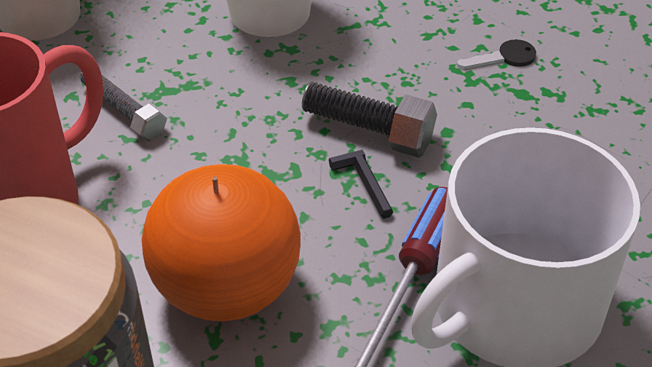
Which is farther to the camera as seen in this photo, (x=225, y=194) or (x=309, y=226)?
(x=309, y=226)

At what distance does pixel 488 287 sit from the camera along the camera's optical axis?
495 mm

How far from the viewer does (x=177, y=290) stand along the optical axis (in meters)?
0.510

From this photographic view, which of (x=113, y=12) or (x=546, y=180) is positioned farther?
(x=113, y=12)

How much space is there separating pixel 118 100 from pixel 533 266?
301 mm

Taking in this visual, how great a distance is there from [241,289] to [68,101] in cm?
23.1

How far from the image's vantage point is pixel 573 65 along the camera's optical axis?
27.36 inches

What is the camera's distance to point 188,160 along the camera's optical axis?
0.633 meters

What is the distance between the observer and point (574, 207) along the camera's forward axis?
0.556m

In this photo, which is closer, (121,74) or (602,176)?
(602,176)

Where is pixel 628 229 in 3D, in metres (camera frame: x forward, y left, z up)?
(0.485, -0.142, -0.022)

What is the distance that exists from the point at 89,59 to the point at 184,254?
0.488 ft

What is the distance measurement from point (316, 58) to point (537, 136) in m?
0.212

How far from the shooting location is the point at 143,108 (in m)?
0.637

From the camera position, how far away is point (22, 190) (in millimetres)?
557

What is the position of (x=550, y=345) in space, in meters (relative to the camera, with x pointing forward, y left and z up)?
(0.515, -0.112, -0.081)

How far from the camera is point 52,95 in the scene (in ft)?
1.816
